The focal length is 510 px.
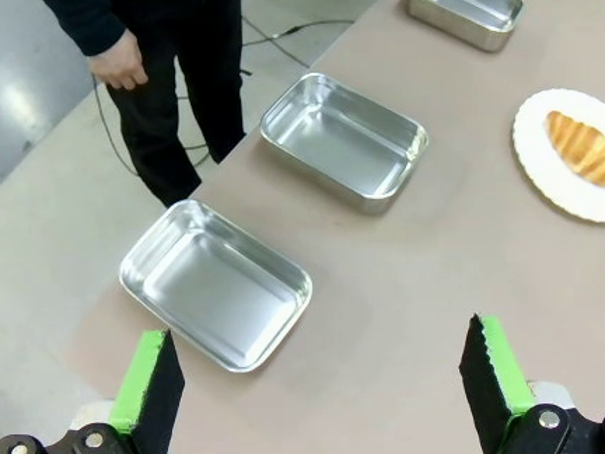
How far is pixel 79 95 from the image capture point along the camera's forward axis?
1.846 meters

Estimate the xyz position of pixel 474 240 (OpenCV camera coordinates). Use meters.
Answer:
(0.207, 0.017, 0.591)

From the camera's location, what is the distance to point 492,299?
0.558m

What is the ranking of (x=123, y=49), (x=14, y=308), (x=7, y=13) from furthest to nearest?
(x=7, y=13) > (x=14, y=308) > (x=123, y=49)

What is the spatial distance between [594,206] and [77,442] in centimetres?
66.9

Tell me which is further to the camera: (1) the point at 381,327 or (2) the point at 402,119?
(2) the point at 402,119

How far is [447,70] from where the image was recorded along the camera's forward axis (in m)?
0.716

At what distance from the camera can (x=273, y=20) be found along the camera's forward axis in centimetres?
198.4

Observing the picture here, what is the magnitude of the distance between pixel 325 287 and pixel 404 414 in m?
0.164

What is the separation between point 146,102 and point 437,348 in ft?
2.650

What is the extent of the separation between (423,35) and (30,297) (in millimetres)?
1421

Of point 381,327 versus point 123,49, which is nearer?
point 381,327

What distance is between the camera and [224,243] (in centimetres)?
57.2

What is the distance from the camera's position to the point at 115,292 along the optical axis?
55.9cm

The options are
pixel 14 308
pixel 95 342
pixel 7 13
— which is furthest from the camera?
pixel 7 13

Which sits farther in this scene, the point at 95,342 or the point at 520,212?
the point at 520,212

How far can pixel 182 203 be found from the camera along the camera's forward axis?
21.64 inches

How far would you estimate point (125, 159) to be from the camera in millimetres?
1720

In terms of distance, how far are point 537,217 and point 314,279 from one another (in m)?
0.296

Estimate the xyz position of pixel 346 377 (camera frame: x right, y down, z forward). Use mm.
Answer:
(47, 159, 520)

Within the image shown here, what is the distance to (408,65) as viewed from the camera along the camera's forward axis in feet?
2.363

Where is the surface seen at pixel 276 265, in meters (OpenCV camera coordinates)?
(-0.027, 0.041, 0.537)

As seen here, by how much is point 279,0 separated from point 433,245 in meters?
1.779
